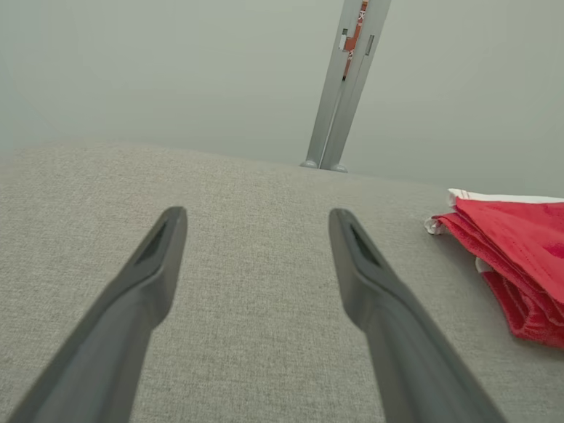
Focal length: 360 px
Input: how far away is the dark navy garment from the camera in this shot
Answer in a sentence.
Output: I can't see the dark navy garment here.
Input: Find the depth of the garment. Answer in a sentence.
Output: The camera sees the garment at a depth of 26.2 cm.
